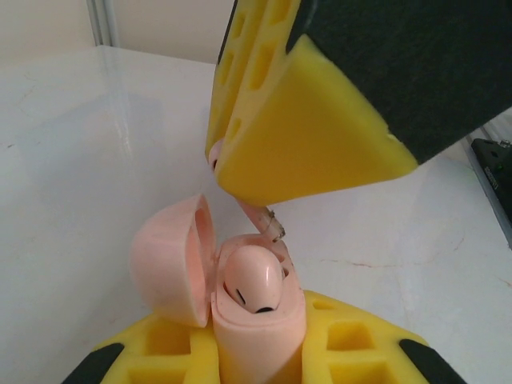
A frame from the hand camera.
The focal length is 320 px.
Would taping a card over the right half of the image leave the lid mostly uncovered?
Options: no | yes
yes
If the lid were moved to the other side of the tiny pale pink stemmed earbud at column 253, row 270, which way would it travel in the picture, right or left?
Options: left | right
right
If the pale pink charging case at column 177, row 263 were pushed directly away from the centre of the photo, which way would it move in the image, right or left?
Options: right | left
left
